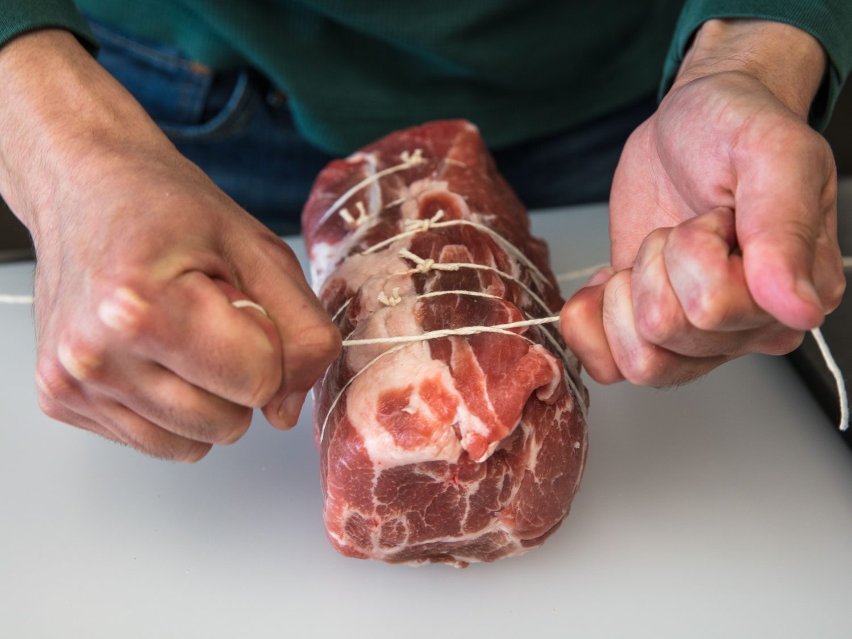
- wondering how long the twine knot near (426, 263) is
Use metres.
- Approximately 0.023 metres.
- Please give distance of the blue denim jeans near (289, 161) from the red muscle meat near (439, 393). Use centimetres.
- Approximately 26.9 centimetres.
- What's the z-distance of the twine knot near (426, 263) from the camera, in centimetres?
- Approximately 46.6 centimetres.
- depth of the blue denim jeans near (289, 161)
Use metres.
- Approximately 0.661 metres.
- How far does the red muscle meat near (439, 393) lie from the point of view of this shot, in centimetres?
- Approximately 43.0 centimetres.
